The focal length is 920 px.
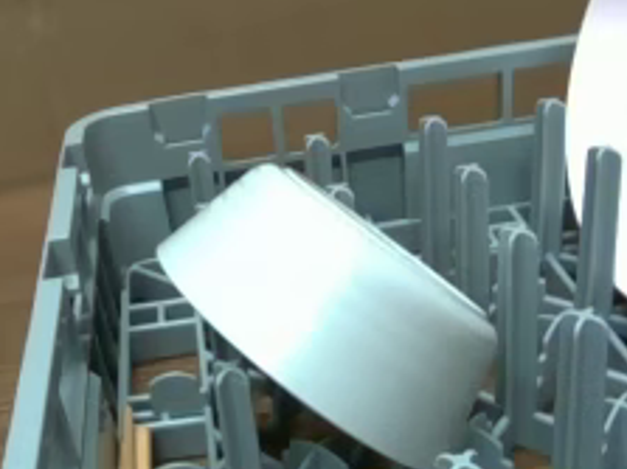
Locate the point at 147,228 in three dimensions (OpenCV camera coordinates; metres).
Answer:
(-0.086, -0.003, 0.464)

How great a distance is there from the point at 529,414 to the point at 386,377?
0.12 meters

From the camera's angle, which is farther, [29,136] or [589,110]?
[29,136]

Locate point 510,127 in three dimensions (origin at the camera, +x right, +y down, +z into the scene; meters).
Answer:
(0.098, -0.055, 0.487)

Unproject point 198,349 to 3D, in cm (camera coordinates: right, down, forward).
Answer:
(-5.5, 5.4, 43.1)

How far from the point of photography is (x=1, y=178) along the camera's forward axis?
623mm

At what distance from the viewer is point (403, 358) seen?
0.869ft

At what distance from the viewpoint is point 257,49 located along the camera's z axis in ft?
1.96

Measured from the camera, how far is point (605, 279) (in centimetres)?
39.8

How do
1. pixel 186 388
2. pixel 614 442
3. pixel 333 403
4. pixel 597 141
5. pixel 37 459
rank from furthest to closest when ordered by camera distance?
pixel 597 141 → pixel 186 388 → pixel 614 442 → pixel 333 403 → pixel 37 459

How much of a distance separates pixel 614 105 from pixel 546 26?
19.2 centimetres

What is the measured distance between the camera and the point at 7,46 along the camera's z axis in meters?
0.58

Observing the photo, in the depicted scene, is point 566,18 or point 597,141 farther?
point 566,18

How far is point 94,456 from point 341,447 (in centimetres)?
9.9

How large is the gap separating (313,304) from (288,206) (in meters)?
0.03

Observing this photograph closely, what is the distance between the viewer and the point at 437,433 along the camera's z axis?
278 millimetres

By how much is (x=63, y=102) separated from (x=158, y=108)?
177 mm

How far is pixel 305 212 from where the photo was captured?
27.4 cm

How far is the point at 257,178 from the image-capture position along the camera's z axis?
0.963 ft

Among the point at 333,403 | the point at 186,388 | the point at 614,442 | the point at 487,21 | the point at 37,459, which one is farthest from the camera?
the point at 487,21

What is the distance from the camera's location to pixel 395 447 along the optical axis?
26.8 centimetres

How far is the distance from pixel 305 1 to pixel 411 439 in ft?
1.24

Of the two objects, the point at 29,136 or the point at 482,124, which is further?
the point at 29,136
